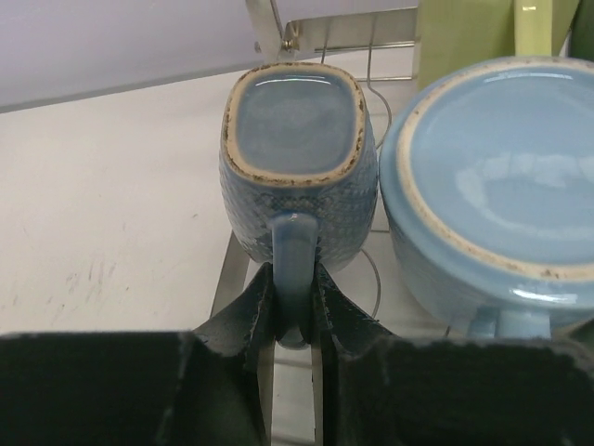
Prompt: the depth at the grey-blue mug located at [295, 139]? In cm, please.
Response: roughly 10.6 cm

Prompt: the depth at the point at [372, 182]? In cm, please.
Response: roughly 12.5 cm

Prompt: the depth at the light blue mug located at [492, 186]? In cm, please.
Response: roughly 12.0 cm

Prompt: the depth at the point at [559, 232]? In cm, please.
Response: roughly 10.7 cm

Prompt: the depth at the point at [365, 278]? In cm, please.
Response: roughly 24.4 cm

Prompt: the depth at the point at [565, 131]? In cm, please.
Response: roughly 12.2 cm

